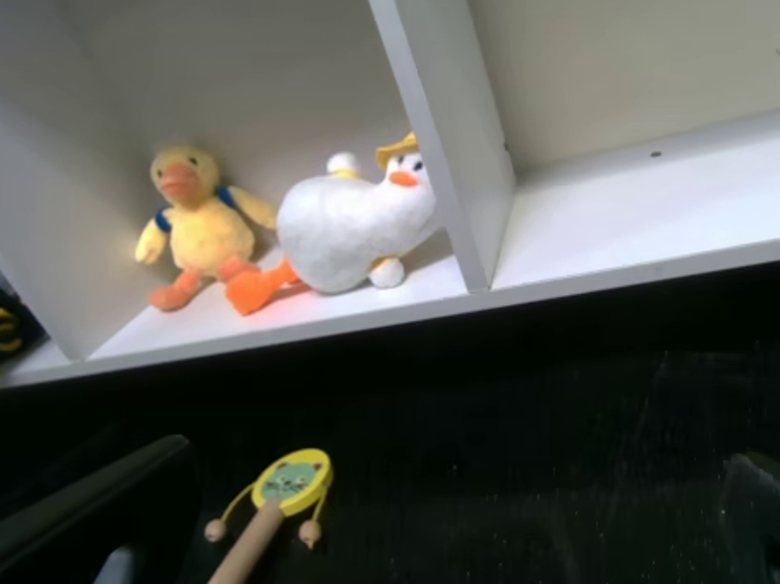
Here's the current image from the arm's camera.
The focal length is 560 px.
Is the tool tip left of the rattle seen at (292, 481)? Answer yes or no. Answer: No.
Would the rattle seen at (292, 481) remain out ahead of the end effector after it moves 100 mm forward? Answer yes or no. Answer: Yes.
